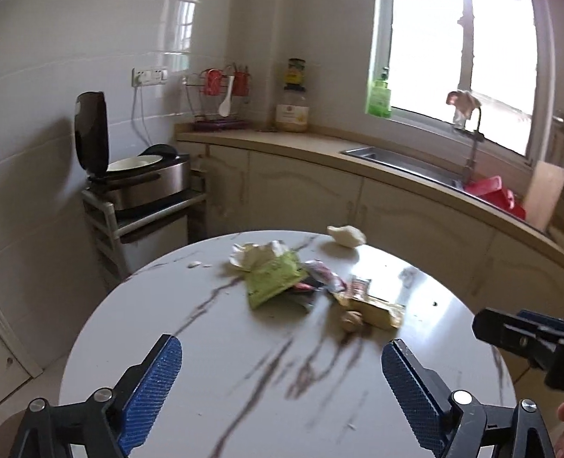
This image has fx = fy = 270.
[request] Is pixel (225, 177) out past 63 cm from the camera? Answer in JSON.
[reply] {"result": true}
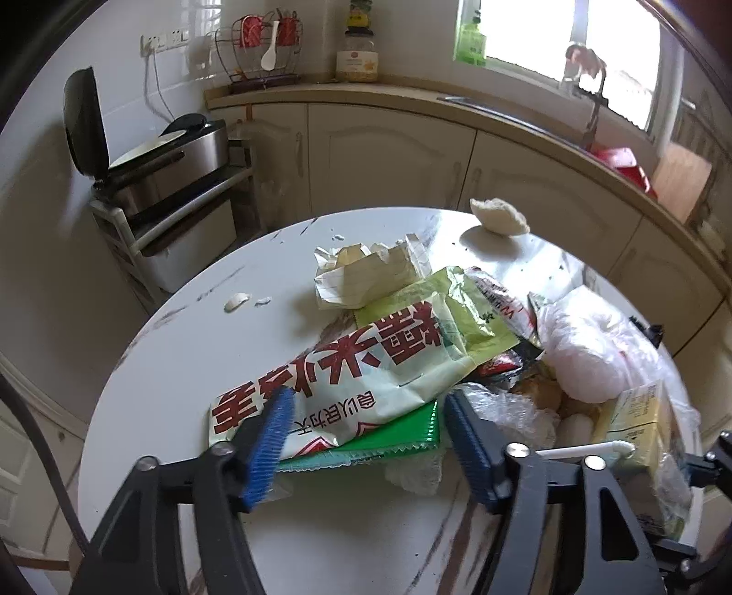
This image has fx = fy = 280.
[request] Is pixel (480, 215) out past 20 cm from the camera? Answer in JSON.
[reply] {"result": true}
